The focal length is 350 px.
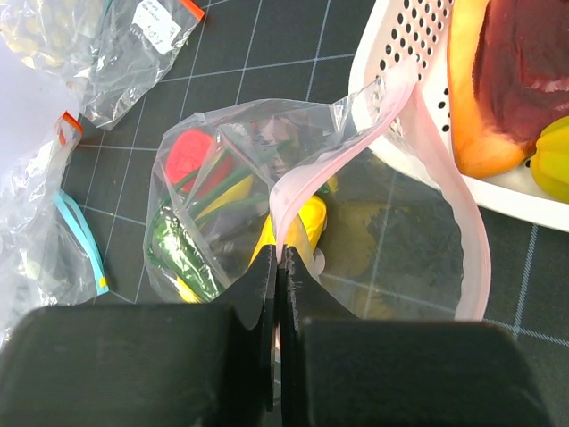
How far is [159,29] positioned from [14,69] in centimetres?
31.6

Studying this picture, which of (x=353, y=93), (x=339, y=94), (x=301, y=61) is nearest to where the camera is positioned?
(x=353, y=93)

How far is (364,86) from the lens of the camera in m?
0.234

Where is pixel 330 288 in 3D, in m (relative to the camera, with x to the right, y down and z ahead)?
(0.041, 0.068, 0.313)

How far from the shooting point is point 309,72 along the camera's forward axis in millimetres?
369

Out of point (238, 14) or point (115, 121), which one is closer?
point (238, 14)

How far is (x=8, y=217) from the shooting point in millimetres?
543

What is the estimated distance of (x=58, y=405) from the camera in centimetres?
2.9

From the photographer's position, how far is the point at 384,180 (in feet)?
0.928

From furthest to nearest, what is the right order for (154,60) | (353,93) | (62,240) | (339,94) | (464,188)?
(62,240) > (154,60) > (339,94) > (353,93) > (464,188)

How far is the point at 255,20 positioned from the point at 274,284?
1.392ft

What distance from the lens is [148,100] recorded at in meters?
0.539

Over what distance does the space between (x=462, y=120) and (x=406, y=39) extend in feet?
0.237

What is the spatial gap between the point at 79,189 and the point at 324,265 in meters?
0.508

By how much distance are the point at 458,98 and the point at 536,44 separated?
55mm

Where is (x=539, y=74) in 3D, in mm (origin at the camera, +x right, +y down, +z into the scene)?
(166, -90, 225)

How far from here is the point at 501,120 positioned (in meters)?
0.230

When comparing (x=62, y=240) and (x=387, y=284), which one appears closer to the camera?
(x=387, y=284)

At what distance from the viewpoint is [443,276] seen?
263 millimetres

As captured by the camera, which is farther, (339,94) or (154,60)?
(154,60)

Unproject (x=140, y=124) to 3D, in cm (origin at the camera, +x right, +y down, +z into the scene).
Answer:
(-22.3, -13.8, 54.1)

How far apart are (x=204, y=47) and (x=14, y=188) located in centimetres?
43.6

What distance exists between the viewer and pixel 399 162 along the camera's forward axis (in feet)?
0.691
